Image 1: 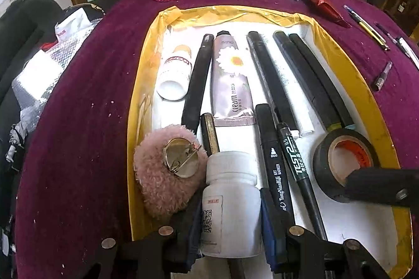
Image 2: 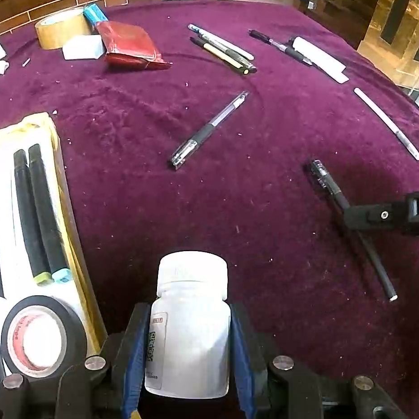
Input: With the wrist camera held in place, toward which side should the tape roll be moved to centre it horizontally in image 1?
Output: Left.
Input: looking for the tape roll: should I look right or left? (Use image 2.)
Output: Left.
